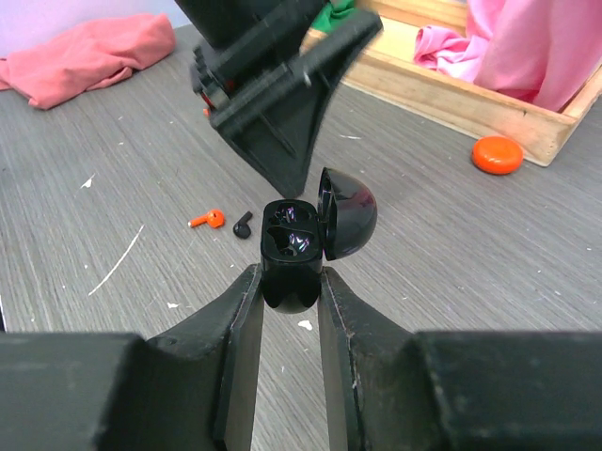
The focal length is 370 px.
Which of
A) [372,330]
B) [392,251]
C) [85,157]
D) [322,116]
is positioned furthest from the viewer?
[85,157]

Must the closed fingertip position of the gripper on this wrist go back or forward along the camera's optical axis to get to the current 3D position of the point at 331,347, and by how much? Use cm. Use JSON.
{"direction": "back", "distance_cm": 6.3}

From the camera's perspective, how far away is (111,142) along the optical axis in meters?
0.433

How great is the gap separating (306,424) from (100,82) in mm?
510

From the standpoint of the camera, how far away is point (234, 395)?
0.079 meters

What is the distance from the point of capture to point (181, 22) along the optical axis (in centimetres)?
67.6

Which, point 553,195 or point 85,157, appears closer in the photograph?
point 553,195

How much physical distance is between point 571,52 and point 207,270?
37.6 cm

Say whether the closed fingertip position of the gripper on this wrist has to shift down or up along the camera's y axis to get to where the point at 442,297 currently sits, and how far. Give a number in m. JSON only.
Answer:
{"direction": "down", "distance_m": 0.036}

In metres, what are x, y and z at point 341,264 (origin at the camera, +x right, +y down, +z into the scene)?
(0.039, 0.030, 0.315)

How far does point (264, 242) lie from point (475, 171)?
0.343 m

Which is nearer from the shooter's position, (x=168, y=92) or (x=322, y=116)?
(x=322, y=116)

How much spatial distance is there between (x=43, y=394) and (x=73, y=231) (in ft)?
1.202

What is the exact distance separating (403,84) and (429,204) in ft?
0.572

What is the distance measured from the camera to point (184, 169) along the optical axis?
1.306ft

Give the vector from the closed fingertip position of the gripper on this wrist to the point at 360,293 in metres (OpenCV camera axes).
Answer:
(0.054, 0.033, 0.147)

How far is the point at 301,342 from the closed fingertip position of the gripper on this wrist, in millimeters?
138

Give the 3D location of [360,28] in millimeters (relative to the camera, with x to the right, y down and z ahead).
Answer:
(31, -98, 178)

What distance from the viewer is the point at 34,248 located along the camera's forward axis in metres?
0.332

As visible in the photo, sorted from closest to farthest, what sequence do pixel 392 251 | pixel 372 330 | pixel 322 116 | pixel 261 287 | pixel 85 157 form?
pixel 372 330, pixel 261 287, pixel 322 116, pixel 392 251, pixel 85 157

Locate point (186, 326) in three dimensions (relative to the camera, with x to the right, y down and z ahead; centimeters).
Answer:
(-2.6, 2.3, 8.6)

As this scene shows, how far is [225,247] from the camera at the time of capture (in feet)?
1.078

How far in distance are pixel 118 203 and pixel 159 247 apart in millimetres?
79

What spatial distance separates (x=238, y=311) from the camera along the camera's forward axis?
0.095 metres

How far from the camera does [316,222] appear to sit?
0.122 meters

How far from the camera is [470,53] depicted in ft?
1.635

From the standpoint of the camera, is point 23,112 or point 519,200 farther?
point 23,112
